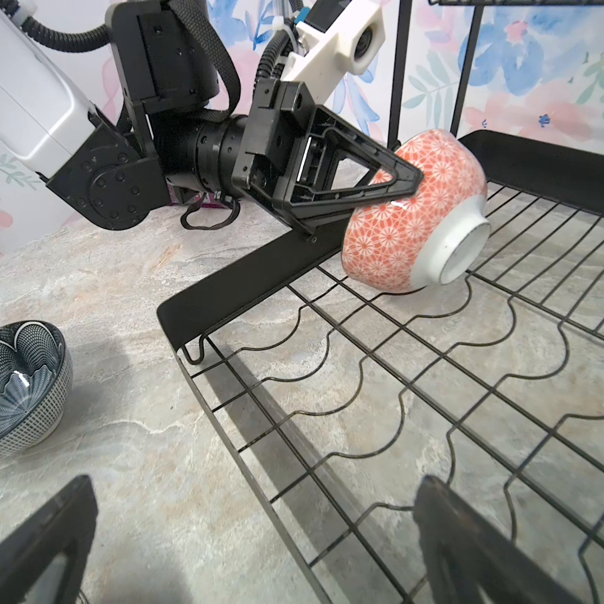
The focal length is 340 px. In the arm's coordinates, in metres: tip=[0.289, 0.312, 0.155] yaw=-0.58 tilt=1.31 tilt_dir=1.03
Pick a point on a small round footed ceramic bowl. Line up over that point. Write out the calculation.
Small round footed ceramic bowl: pixel (416, 240)
Spot straight below the gripper: (294, 601)
Gap right in the image ≈ 0.096 m
Gap up in the image ≈ 0.150 m
Image right, in the arm's axes = (cos(yaw), sin(yaw)) = (cos(-0.58), sin(-0.58)) = (0.836, -0.548)
Image up, in the arm's axes = (-sin(yaw), cos(yaw)) = (0.548, 0.836)
Move = gap right × image right + gap up × image up = 0.096 × (0.836, -0.548) + 0.150 × (0.548, 0.836) = (0.162, 0.073) m
Goal = tip + move = (0.289, 0.312) + (0.162, 0.073) = (0.451, 0.385) m
Length of the move = √(0.162² + 0.073²) = 0.178 m
Lined up before the move (within 0.02 m)? 0.178 ≥ 0.02, so no
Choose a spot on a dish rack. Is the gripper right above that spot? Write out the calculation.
Dish rack: pixel (557, 382)
Spot straight below the gripper: (294, 601)
Gap right in the image ≈ 0.194 m
Gap up in the image ≈ 0.108 m
Image right, in the arm's axes = (cos(yaw), sin(yaw)) = (cos(-0.58), sin(-0.58)) = (0.836, -0.548)
Image up, in the arm's axes = (-sin(yaw), cos(yaw)) = (0.548, 0.836)
Move = gap right × image right + gap up × image up = 0.194 × (0.836, -0.548) + 0.108 × (0.548, 0.836) = (0.221, -0.016) m
Goal = tip + move = (0.289, 0.312) + (0.221, -0.016) = (0.510, 0.296) m
Length of the move = √(0.221² + (-0.016)²) = 0.222 m
Lined up (within 0.02 m)? 0.222 ≥ 0.02, so no
